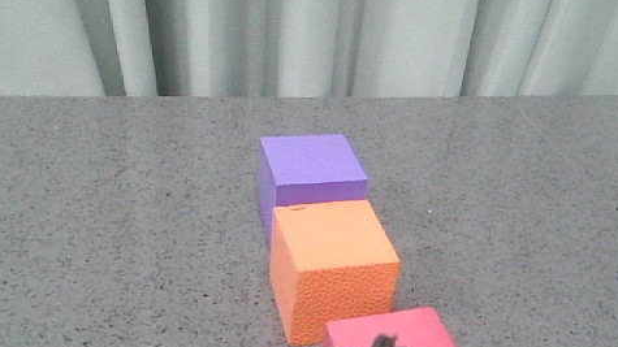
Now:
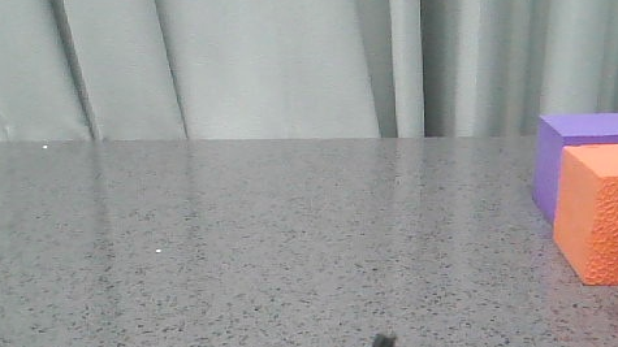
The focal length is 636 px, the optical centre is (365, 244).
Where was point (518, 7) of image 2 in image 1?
out of view
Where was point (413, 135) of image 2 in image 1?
[141, 92]
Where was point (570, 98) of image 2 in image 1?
[306, 60]
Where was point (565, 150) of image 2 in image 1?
[275, 212]
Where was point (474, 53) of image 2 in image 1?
[203, 8]
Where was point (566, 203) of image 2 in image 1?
[277, 260]
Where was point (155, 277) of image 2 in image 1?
out of view
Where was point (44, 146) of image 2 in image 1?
out of view
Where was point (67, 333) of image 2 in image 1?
out of view
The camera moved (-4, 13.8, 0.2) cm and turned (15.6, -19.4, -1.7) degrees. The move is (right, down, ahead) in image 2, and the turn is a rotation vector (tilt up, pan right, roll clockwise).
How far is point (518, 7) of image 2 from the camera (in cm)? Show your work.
Match in image 1: out of view, so can't triangulate
Estimated depth ≈ 63.0 cm
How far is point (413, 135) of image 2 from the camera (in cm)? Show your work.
Match in image 1: (141, 92)
Lens distortion: small
With the camera's turn undone = (141, 92) rotated by (-15.6, 19.4, 1.7) degrees = (371, 270)
Shift in y = 270 - 135 = 135 px
Pixels from centre = 270 - 244 = 26 px
Depth = (focal length * move down - pixels from centre * move ahead) / shift = (636 * 13.8 - 26 * 0.2) / 135 = (8776.8 - 5.2) / 135 = 8771.6 / 135 = 65.0 cm
